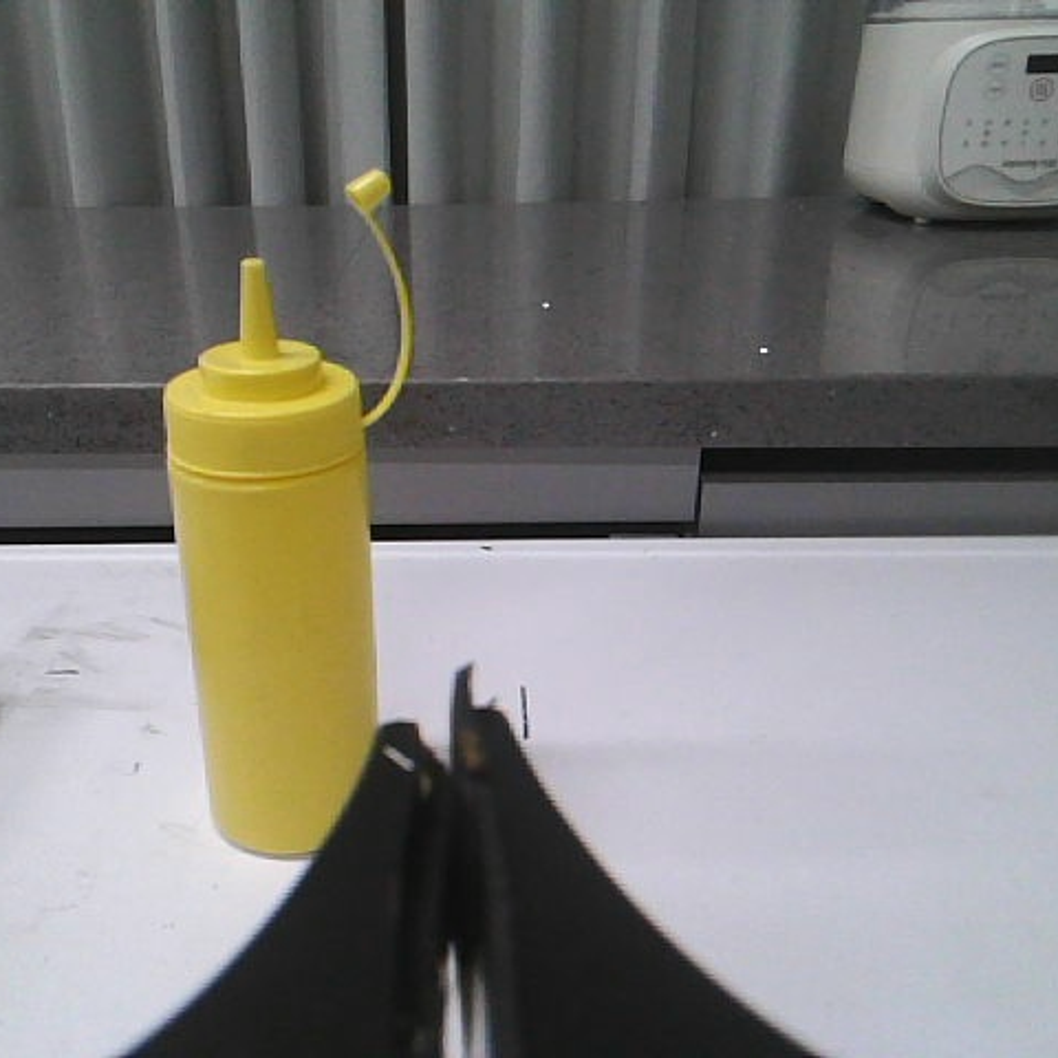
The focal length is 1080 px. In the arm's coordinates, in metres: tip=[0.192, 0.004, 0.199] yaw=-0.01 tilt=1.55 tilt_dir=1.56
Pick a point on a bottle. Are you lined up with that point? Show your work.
Bottle: pixel (272, 629)
Where the gripper would land if it went straight down: below the image
Gap right in the image ≈ -0.057 m
Gap up in the image ≈ 0.204 m
Image right, in the arm's axes = (cos(yaw), sin(yaw)) = (cos(-0.01), sin(-0.01)) = (1.000, -0.010)
Image up, in the arm's axes = (-sin(yaw), cos(yaw)) = (0.010, 1.000)
Move = gap right × image right + gap up × image up = -0.057 × (1.000, -0.010) + 0.204 × (0.010, 1.000) = (-0.055, 0.205) m
Target = tip + move = (0.192, 0.004) + (-0.055, 0.205) = (0.137, 0.209) m
Length of the move = √((-0.055)² + 0.205²) = 0.212 m
Lined up (within 0.02 m)? 0.212 ≥ 0.02, so no
